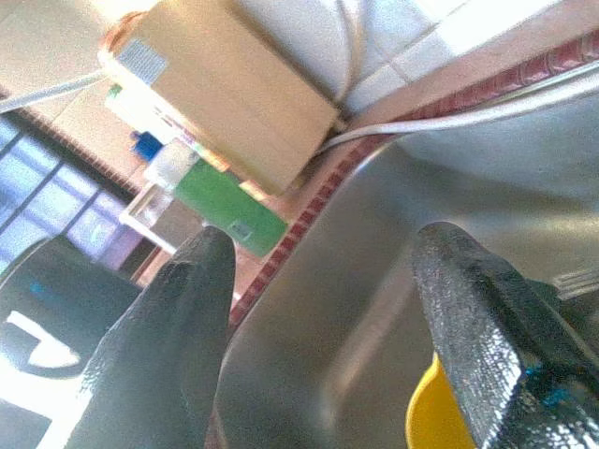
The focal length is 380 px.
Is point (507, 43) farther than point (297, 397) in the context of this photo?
No

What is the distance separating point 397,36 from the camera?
37.2cm

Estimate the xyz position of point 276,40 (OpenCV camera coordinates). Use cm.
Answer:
(-3.4, -24.5, 51.6)

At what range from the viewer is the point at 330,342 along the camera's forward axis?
0.431 m

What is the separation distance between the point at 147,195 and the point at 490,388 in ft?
2.721

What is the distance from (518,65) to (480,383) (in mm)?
255

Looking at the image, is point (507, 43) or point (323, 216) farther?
point (323, 216)

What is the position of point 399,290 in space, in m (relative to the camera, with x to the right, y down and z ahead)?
(0.114, 0.083, 0.436)

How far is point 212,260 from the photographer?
85 millimetres

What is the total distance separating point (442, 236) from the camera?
9.1 cm

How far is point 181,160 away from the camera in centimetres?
42.2

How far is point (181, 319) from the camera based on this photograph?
0.218 feet

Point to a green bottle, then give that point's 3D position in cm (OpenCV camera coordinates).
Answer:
[229, 205], at (-8.4, -1.6, 44.2)

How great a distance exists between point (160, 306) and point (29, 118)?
1.131m

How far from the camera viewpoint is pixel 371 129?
39.4cm

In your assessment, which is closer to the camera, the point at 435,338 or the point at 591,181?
the point at 435,338

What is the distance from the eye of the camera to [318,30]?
0.443 meters
